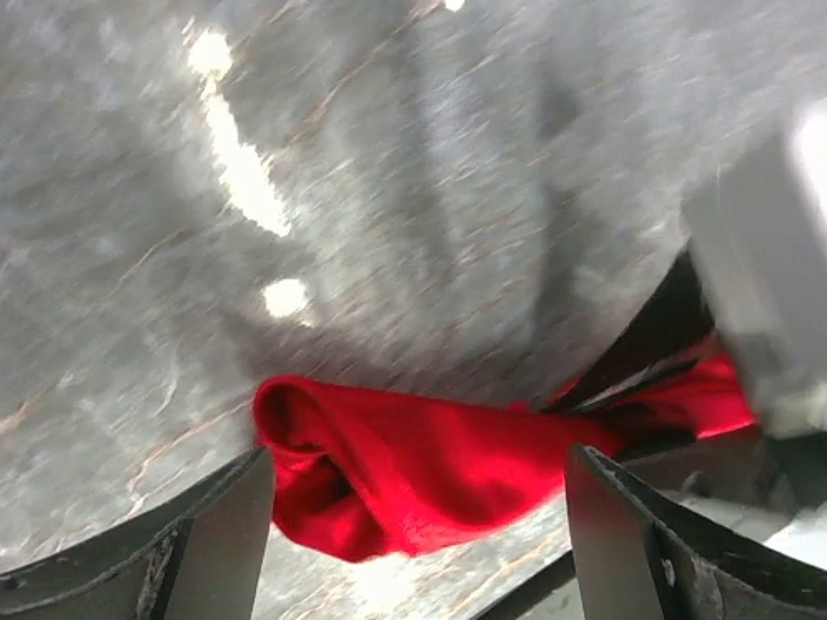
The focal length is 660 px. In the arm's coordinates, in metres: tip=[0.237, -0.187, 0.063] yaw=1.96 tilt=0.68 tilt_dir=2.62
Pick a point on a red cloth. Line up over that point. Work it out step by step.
Red cloth: pixel (380, 471)
Where the gripper would land: (350, 401)
Error right in the picture ≈ -0.001 m
Error up in the picture ≈ -0.013 m
Picture right, in the arm's axes = (cos(yaw), sin(yaw)) = (cos(1.96), sin(1.96)) = (-0.379, 0.925)
Picture up, in the arm's axes = (-sin(yaw), cos(yaw)) = (-0.925, -0.379)
Move = error right × picture right + error up × picture up = -0.001 × (-0.379, 0.925) + (-0.013) × (-0.925, -0.379) = (0.012, 0.004) m
Goal = tip + move = (0.237, -0.187) + (0.012, 0.004) = (0.249, -0.183) m
Length of the move = √(0.012² + 0.004²) = 0.013 m
Lined up to begin with (within 0.02 m)? 0.013 < 0.02, so yes
